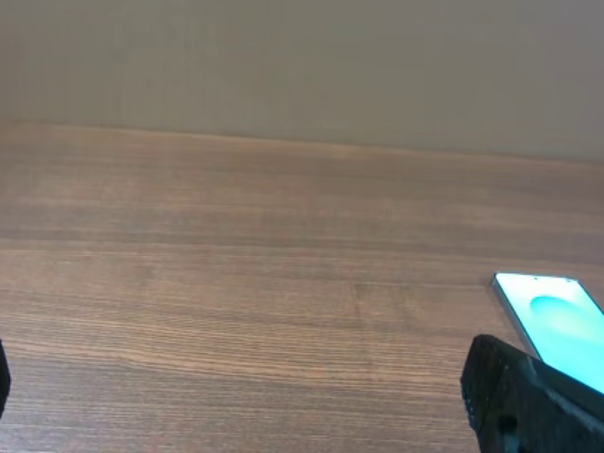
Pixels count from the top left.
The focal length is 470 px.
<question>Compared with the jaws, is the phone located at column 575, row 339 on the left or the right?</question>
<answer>Right</answer>
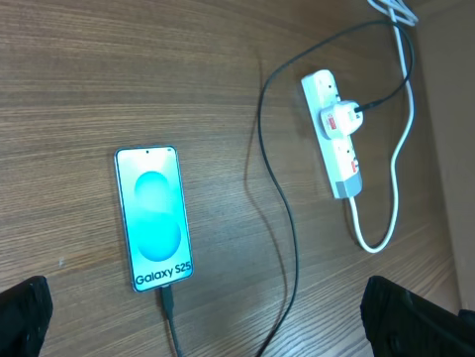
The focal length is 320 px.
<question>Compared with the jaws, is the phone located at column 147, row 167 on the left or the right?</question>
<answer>Left</answer>
